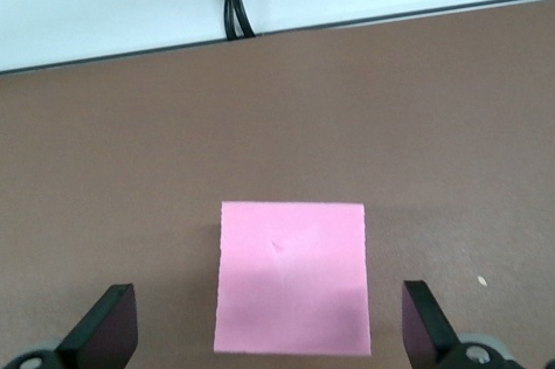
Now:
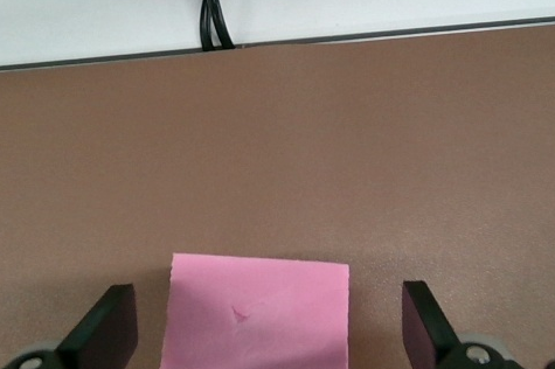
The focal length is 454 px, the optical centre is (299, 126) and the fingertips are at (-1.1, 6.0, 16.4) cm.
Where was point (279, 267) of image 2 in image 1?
[308, 209]
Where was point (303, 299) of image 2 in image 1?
[328, 233]
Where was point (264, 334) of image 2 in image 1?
[299, 261]
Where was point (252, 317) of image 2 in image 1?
[288, 248]
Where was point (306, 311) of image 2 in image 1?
[331, 242]
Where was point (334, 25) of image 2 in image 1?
[342, 11]
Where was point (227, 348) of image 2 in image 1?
[269, 274]
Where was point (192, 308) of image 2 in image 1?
[240, 243]
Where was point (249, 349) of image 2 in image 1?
[287, 274]
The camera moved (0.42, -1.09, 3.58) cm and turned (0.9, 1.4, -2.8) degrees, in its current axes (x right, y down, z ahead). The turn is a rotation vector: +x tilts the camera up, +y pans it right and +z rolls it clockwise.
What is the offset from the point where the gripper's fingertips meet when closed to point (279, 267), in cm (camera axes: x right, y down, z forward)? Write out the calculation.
Match in image 1: (308, 209)
Lens distortion: small
With the camera's turn undone = (308, 209) rotated by (-0.9, -1.4, 2.8) degrees = (293, 216)
Shift in y = 216 − 267 = -51 px
Pixels from centre = 216 − 126 = 90 px
Depth = (focal length × move down − pixels from centre × move ahead) ÷ shift = (454 × (-1.09) − 90 × 3.58) ÷ (-51) = (-494.86 − 322.2) ÷ (-51) = -817.06 ÷ (-51) = 16.0 cm
Right of the camera = (x − centre x) × depth ÷ focal length = (279 − 299) × 16.0 ÷ 454 = -0.7 cm
Down from the camera = (y − centre y) × depth ÷ focal length = (267 − 126) × 16.0 ÷ 454 = 5.0 cm
Offset = (right, down, depth) − fingertips = (-0.7, 5.0, 16.0) − (-1.1, 6.0, 16.4) = (0.4, -1.0, -0.4) cm
Is that point where the fingertips would close? maybe
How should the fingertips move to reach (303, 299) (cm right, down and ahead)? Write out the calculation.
Match in image 1: (328, 233)
Lens distortion: small
With the camera's turn undone = (328, 233) rotated by (-0.9, -1.4, 2.8) degrees = (312, 241)
Shift in y = 241 − 299 = -58 px
Pixels from centre = 241 − 126 = 115 px
Depth = (focal length × move down − pixels from centre × move ahead) ÷ shift = (454 × (-1.09) − 115 × 3.58) ÷ (-58) = (-494.86 − 411.7) ÷ (-58) = -906.56 ÷ (-58) = 15.6 cm
Right of the camera = (x − centre x) × depth ÷ focal length = (303 − 299) × 15.6 ÷ 454 = 0.1 cm
Down from the camera = (y − centre y) × depth ÷ focal length = (299 − 126) × 15.6 ÷ 454 = 5.9 cm
Offset = (right, down, depth) − fingertips = (0.1, 5.9, 15.6) − (-1.1, 6.0, 16.4) = (1.2, -0.1, -0.8) cm
Is that point where the fingertips would close? yes
